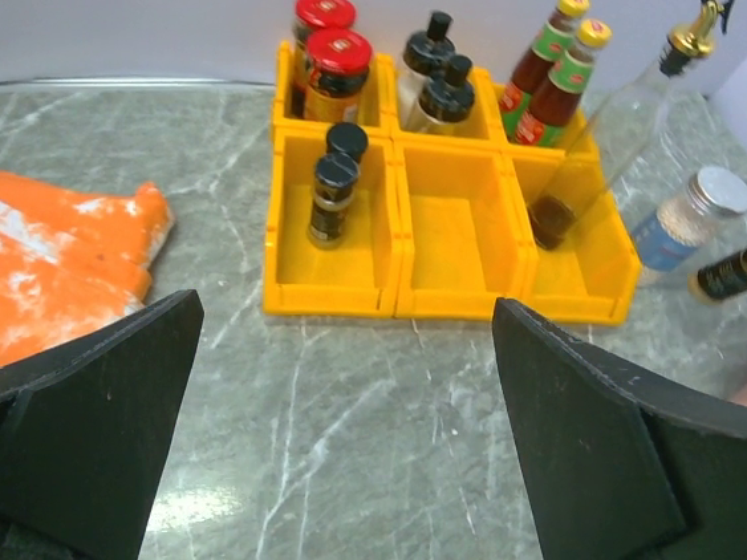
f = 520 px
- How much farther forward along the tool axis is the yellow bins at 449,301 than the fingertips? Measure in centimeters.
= 19.0
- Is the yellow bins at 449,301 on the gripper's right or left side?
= right
